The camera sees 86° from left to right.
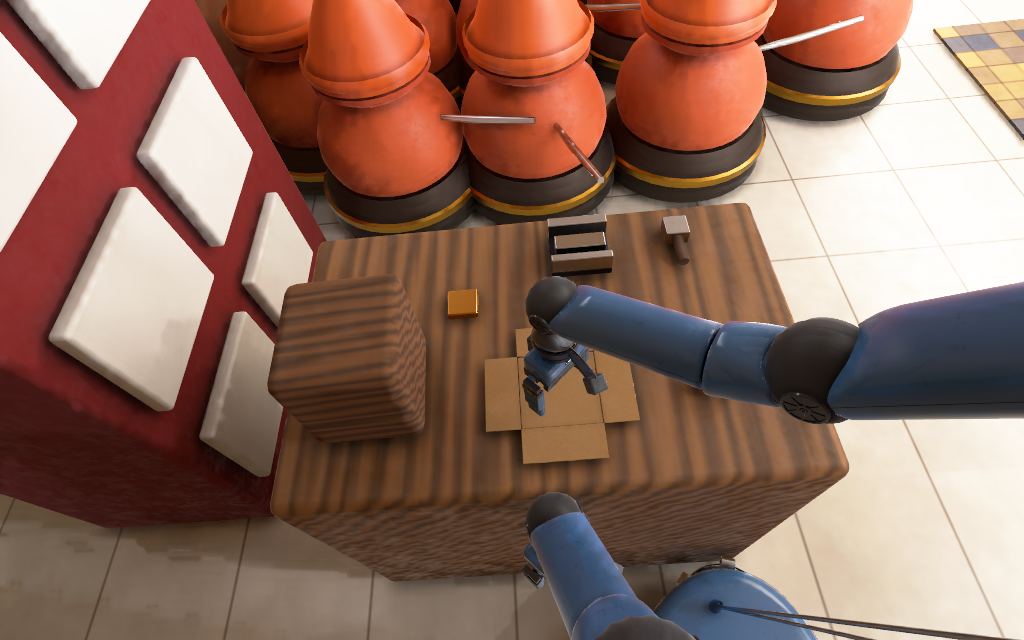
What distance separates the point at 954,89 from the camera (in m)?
2.453

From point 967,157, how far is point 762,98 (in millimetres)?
956

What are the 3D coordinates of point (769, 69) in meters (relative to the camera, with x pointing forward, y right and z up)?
(2.368, 1.101, 1.071)

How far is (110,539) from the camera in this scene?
168.3cm

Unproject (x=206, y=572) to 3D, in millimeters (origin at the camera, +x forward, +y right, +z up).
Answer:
(1607, -886, -733)

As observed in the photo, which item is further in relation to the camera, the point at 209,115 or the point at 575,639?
the point at 209,115

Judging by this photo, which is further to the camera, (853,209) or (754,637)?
(853,209)

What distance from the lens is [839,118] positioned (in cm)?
237.3

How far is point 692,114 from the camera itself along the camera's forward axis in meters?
1.939

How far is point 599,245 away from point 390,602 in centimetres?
113.9

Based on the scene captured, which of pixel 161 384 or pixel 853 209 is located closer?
pixel 161 384

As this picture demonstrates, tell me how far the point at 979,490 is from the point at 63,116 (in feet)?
7.581

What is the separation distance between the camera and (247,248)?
1.614 metres

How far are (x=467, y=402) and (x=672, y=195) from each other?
1.531 m

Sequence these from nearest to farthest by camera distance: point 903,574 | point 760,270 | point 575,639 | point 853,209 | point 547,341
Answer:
point 575,639 < point 547,341 < point 760,270 < point 903,574 < point 853,209

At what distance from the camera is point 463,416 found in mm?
970

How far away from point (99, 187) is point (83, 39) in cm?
26.2

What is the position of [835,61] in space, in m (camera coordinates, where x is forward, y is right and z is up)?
(2.220, 1.297, 1.036)

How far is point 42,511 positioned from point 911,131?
351.2 cm

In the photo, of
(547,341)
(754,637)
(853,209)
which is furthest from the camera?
(853,209)

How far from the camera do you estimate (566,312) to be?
672 mm

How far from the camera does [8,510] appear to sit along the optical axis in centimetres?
176.1

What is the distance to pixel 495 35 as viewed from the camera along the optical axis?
1.729m
